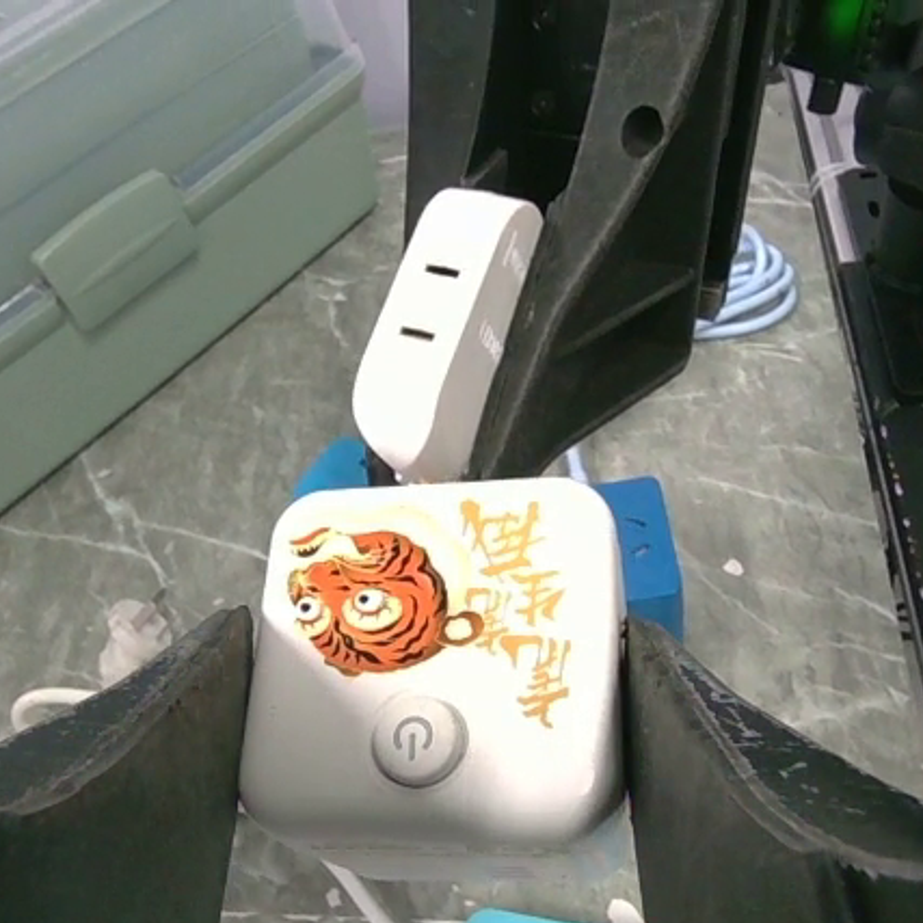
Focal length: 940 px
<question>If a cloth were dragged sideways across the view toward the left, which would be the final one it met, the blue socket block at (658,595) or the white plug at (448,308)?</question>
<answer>the white plug</answer>
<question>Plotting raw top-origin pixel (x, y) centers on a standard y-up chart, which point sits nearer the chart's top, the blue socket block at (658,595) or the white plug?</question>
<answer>the blue socket block</answer>
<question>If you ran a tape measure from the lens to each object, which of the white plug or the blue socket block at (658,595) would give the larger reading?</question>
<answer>the blue socket block</answer>
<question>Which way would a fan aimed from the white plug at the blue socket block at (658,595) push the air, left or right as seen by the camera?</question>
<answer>right</answer>
